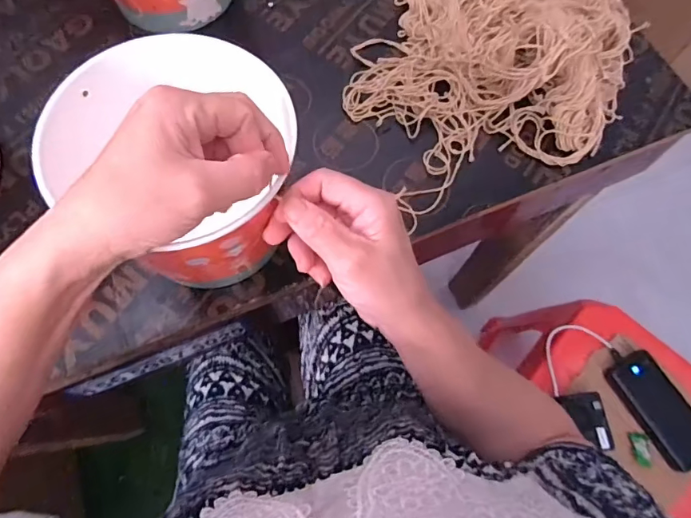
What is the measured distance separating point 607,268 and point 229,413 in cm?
161.3

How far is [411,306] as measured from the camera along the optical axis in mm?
304

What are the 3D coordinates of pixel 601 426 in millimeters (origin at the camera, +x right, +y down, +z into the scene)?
(352, 230, 673)

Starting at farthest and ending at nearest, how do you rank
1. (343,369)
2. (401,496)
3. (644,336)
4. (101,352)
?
(644,336) > (343,369) > (101,352) > (401,496)

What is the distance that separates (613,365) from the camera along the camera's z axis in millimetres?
717

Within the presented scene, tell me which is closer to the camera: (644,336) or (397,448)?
(397,448)

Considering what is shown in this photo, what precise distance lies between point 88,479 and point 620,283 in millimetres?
1752

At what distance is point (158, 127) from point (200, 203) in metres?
0.039

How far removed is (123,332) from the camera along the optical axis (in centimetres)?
40.0

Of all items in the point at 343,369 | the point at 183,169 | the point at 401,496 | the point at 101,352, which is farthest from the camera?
the point at 343,369

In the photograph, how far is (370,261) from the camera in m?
0.293

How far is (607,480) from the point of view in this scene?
31.7 centimetres

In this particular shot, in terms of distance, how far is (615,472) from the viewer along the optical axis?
0.339 metres

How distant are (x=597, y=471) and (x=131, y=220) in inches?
12.97

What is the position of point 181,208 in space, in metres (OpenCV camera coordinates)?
(-0.077, -0.024, 0.223)

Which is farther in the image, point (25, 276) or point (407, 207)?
point (407, 207)

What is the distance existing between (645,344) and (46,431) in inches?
42.68

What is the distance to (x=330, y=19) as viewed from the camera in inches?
20.42

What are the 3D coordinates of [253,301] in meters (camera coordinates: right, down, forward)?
(-0.079, 0.035, 0.409)

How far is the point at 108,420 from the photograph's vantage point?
106.3 centimetres

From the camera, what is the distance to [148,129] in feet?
0.713

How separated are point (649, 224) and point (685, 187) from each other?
160 millimetres

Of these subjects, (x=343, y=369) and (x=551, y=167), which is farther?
(x=343, y=369)
